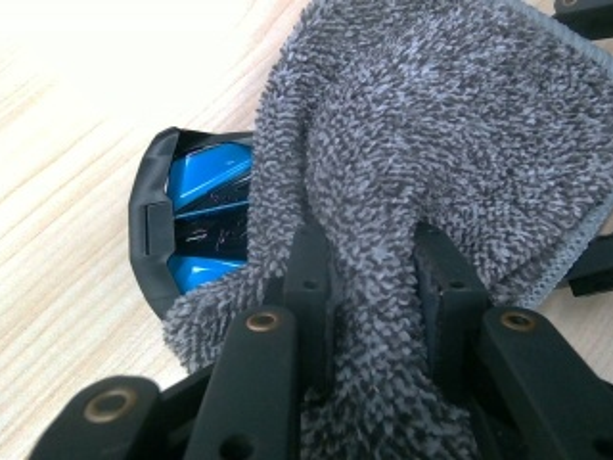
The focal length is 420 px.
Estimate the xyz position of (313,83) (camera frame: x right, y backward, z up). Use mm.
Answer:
(2, -116, 41)

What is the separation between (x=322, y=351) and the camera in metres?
0.073

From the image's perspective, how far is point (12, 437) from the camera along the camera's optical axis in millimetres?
151

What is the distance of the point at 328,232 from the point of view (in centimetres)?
9.2

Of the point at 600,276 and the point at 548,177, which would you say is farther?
the point at 600,276

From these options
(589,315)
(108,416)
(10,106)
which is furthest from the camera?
(10,106)

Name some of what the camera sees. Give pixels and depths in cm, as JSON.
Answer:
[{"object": "cloth", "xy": [456, 152], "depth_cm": 9.5}, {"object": "black case", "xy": [152, 238], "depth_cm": 13.4}]

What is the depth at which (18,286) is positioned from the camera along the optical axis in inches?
6.68

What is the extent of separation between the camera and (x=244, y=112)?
0.604ft

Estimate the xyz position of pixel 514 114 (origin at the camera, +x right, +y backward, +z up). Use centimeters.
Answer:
(5.0, -9.7, 2.8)

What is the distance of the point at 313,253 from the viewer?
84 millimetres

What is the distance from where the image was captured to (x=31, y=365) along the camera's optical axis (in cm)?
15.8

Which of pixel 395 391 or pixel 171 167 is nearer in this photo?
pixel 395 391

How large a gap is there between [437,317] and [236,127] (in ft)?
0.449

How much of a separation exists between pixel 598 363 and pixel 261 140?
0.433 ft

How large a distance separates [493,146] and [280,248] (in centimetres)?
5.5

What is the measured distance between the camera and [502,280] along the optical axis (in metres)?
0.090

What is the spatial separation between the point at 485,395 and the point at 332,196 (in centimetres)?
5.1
